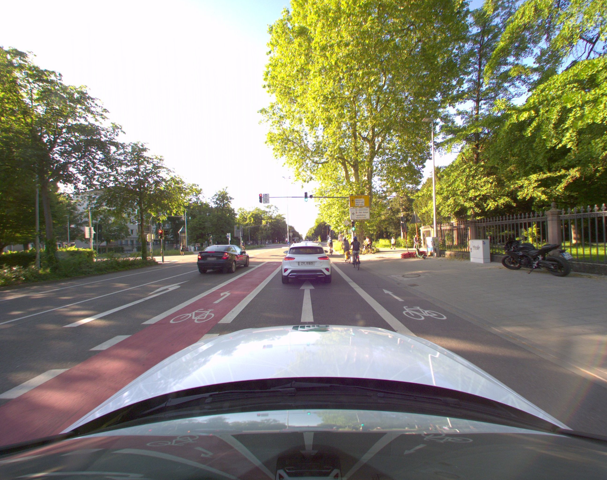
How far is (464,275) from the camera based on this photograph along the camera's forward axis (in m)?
8.02

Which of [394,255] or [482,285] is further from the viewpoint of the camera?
[394,255]

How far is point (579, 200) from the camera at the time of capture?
60.4 ft

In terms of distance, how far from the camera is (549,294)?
523cm

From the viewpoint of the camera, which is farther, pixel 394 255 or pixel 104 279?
pixel 394 255

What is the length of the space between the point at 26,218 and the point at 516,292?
28.8 meters

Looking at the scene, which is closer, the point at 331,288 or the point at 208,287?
the point at 331,288

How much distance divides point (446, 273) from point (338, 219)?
1371cm

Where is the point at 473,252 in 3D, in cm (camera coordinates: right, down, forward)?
(779, 63, 1066)

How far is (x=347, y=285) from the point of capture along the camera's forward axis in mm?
7910

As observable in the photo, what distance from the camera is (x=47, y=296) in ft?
24.4

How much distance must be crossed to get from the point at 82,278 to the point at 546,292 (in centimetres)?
1990

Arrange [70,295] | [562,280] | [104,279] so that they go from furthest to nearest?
1. [104,279]
2. [70,295]
3. [562,280]

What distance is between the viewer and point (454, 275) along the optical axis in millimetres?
8155

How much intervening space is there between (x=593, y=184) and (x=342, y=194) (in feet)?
62.4

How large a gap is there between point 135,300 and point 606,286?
11734 millimetres

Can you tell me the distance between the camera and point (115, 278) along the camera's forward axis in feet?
37.6

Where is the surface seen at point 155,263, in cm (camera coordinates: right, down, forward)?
(-1283, 209, 1910)

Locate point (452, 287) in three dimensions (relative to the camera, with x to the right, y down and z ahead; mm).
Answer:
(4243, 1425, 6667)

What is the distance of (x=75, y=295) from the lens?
283 inches

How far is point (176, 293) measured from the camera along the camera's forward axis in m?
6.93

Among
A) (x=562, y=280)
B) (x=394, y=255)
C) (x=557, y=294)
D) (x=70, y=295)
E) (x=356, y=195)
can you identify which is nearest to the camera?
(x=557, y=294)

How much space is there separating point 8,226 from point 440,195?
31163mm
